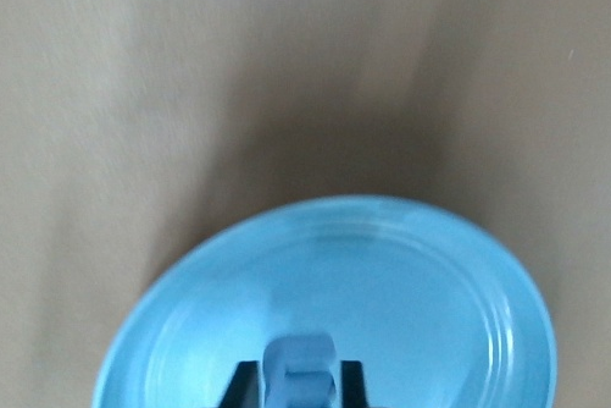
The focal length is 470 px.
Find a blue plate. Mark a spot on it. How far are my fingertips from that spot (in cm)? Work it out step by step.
Where the fingertips would meet: pixel (298, 388), depth ≈ 16.4 cm
Blue plate: pixel (417, 296), depth ≈ 20.7 cm
Forward = object depth - fingertip depth = 20.7 - 16.4 = 4.3 cm
Right of the fingertips ≈ 5.0 cm
Down from the fingertips ≈ -2.4 cm
Distance = √(forward² + right² + down²) = √(4.3² + 5.0² + (-2.4)²) = 7.0 cm
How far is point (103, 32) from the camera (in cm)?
16.5
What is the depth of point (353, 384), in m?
0.142
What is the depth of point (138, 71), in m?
0.171
